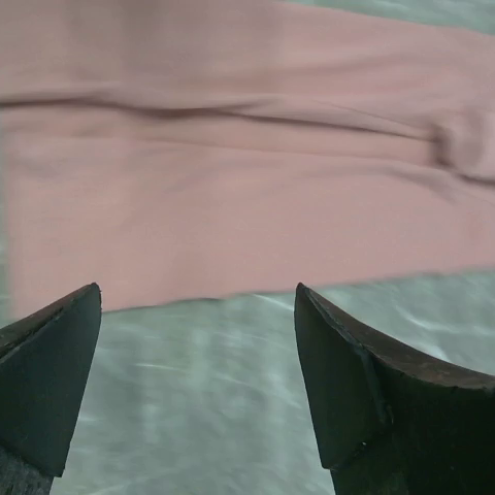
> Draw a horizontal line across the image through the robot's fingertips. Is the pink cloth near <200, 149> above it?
yep
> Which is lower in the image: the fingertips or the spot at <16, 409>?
the spot at <16, 409>
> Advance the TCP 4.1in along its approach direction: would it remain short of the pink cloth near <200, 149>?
yep
